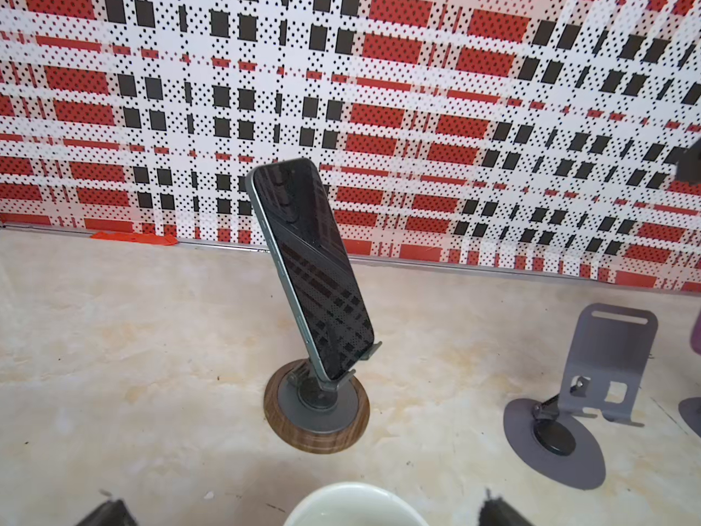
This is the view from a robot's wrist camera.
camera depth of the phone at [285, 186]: 9.9 in
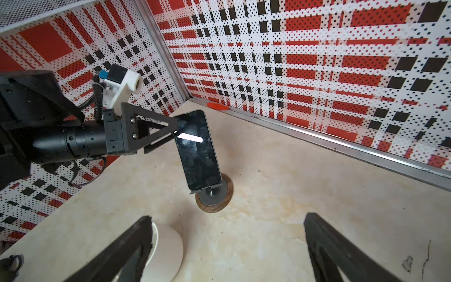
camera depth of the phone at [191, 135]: 12.4 in
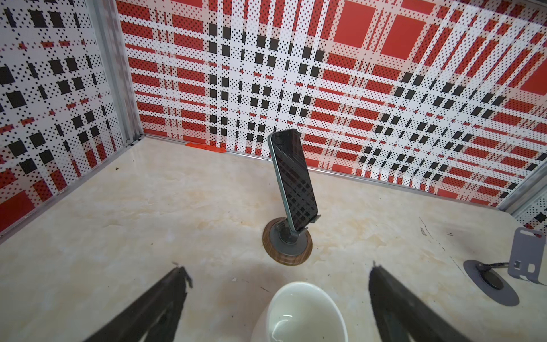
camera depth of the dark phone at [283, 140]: 11.6 in
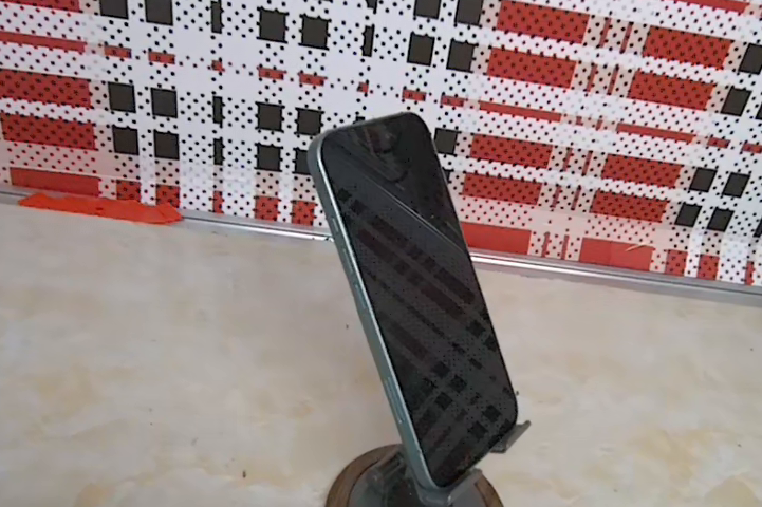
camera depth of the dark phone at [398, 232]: 11.8 in
